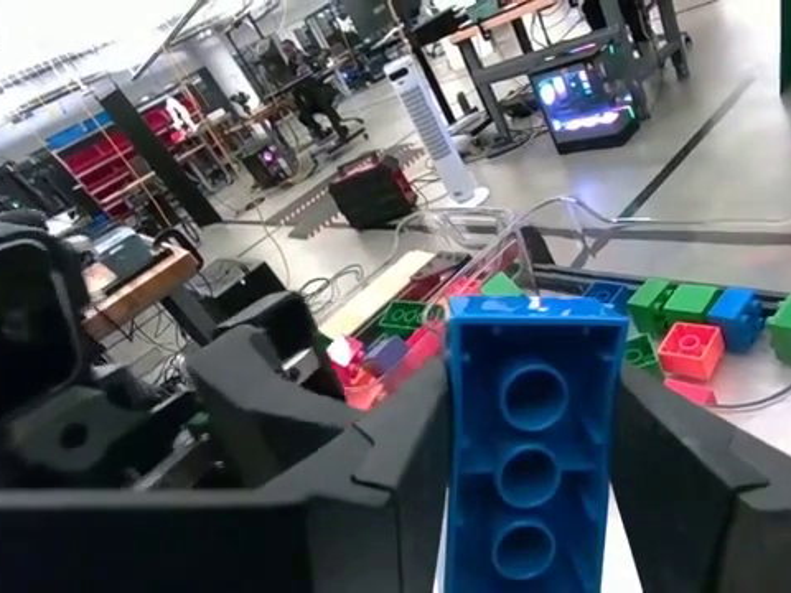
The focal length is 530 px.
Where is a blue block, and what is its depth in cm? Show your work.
Position in the image: (734, 313)
Endpoints: (721, 292), (754, 342)
Apparent span = √((754 − 721)² + (342 − 292)²) = 60 px
Real span ≈ 4.0 cm
Depth = focal length × real span ÷ apparent span = 530 × 4.0 ÷ 60 = 35.3 cm
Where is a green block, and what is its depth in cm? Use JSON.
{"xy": [646, 303], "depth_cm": 40.5}
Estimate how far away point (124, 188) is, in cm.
441.9
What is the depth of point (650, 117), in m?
3.298
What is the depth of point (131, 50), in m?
4.389
